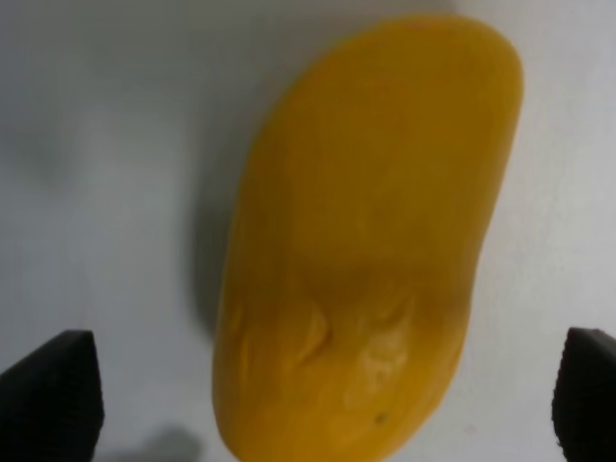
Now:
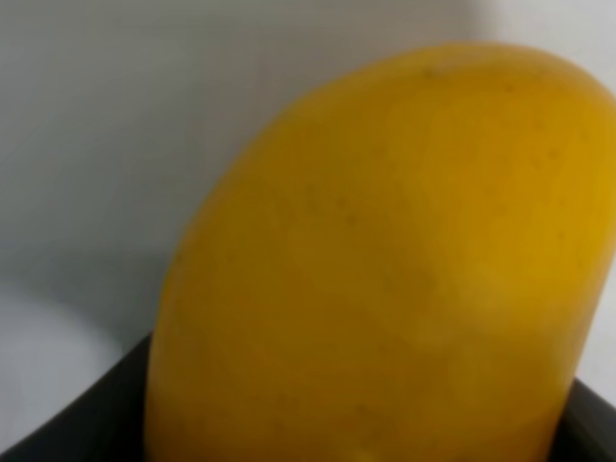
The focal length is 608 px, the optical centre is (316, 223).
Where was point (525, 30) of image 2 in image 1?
[470, 7]
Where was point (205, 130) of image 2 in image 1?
[248, 83]
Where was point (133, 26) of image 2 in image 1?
[200, 9]
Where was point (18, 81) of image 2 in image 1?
[118, 49]
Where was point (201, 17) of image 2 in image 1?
[247, 2]
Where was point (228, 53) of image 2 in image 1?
[265, 27]
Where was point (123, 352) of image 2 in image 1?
on the gripper
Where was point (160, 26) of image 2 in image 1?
[218, 8]
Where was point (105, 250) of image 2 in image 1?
[174, 174]
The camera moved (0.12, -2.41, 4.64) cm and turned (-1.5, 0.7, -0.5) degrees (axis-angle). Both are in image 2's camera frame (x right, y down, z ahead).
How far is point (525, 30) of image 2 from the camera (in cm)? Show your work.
Same point in image 1: (470, 7)
Lens distortion: small
Corrected for the turn = (470, 7) rotated by (1.5, -0.7, 0.5) degrees = (466, -9)
Shift in x = 466 - 525 = -59 px
Pixels from centre = 466 - 316 = 150 px
Depth = (focal length * move right - pixels from centre * move ahead) / shift = (608 * 0.12 - 150 * 4.64) / (-59) = (72.96 - 696) / (-59) = -623.04 / (-59) = 10.6 cm
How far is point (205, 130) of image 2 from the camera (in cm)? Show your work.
Same point in image 1: (248, 83)
Lens distortion: small
Corrected for the turn = (248, 83) rotated by (1.5, -0.7, 0.5) degrees = (241, 65)
Shift in y = 65 - 130 = -65 px
Pixels from centre = 65 - 223 = -158 px
Depth = (focal length * move down - pixels from centre * move ahead) / shift = (608 * (-2.41) - (-158) * 4.64) / (-65) = (-1465.28 - (-733.12)) / (-65) = -732.16 / (-65) = 11.3 cm
